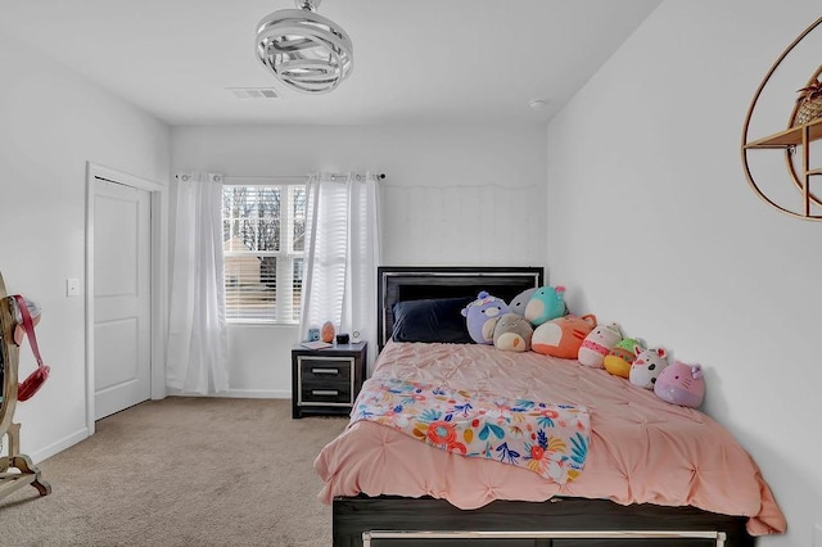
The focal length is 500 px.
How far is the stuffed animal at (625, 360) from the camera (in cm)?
261.7
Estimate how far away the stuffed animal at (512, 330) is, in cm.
345.9
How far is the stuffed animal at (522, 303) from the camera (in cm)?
391.6
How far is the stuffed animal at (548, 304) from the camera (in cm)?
363.3
